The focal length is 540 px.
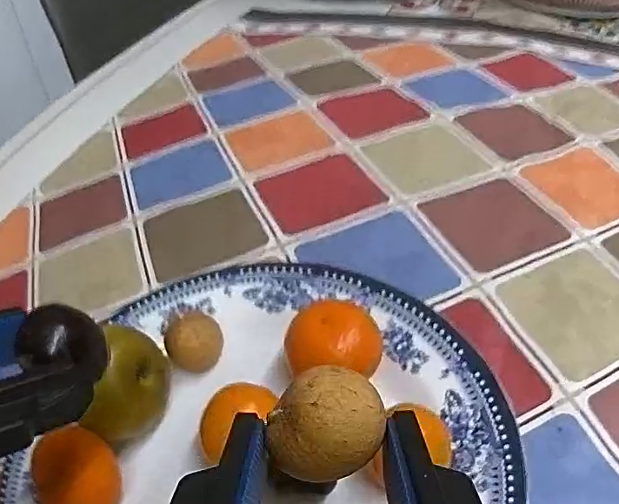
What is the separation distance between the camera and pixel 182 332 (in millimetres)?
230

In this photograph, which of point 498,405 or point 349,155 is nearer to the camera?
point 498,405

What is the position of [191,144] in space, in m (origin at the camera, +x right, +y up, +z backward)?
(-0.090, 0.083, -0.399)

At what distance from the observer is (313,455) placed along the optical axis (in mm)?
108

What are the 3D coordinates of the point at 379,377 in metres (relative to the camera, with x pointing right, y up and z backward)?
(0.030, -0.053, -0.221)

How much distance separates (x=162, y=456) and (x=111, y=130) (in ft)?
1.057

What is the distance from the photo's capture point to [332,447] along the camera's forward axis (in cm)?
10.7

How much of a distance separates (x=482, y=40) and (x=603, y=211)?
0.268 metres

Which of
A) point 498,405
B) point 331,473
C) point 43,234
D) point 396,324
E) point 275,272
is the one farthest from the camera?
point 43,234

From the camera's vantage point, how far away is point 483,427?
0.189 metres

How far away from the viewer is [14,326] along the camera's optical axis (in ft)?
0.492

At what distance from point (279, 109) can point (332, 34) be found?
168 millimetres

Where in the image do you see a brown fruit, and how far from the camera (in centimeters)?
(324, 425), 10.8 centimeters

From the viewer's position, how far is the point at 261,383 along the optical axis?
0.230 m

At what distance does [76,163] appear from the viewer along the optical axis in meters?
0.410

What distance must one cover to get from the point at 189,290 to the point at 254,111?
0.205m

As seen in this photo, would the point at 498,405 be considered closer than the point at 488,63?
Yes

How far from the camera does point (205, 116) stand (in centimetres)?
43.0
